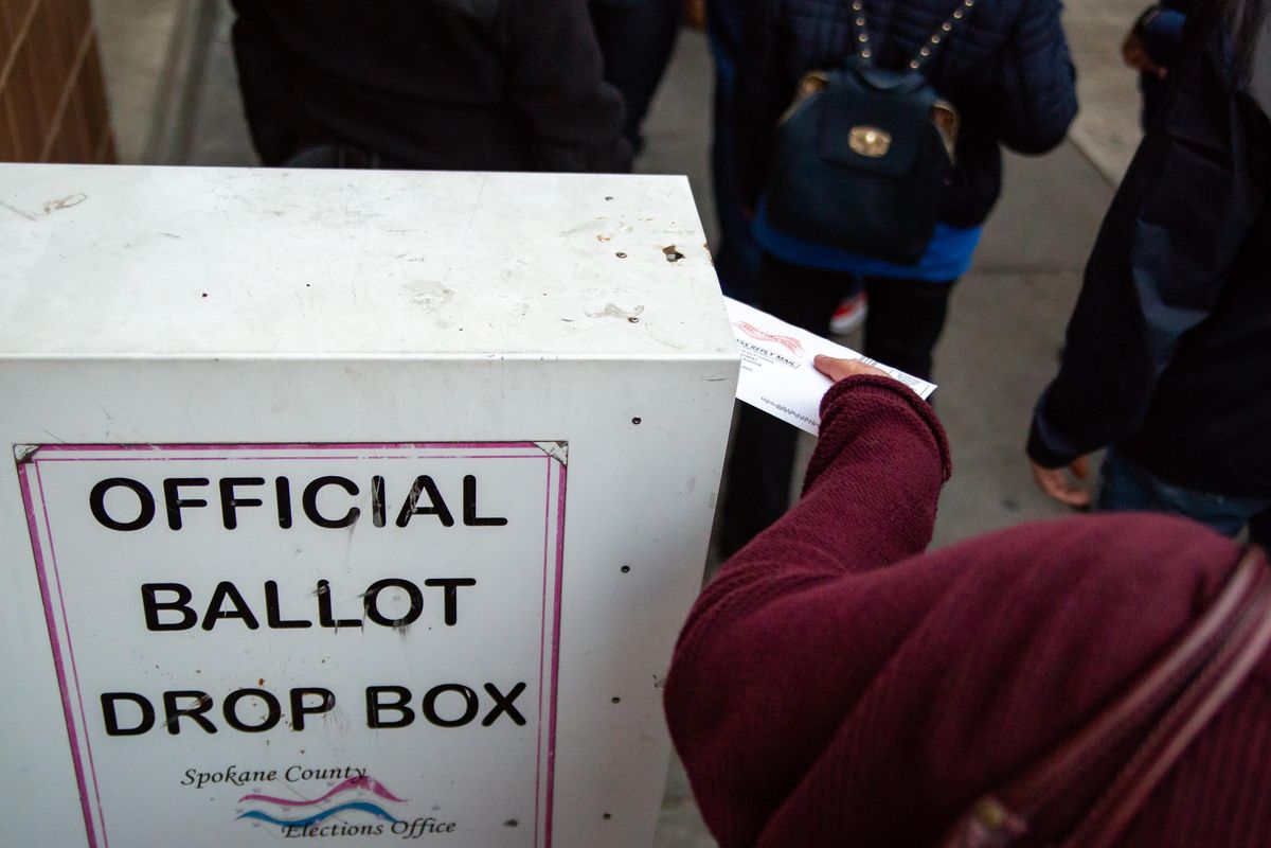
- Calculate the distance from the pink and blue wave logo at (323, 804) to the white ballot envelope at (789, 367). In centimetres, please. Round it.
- Close to 59 centimetres.
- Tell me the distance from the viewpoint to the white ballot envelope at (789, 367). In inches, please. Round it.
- 65 inches from the camera.
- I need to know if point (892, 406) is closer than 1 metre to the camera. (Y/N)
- N
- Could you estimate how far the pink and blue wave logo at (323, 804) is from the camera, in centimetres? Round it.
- Somewhere near 172 centimetres.
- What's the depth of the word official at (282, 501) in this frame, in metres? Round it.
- It's 1.53 metres away.
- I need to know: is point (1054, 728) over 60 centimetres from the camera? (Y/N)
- Y
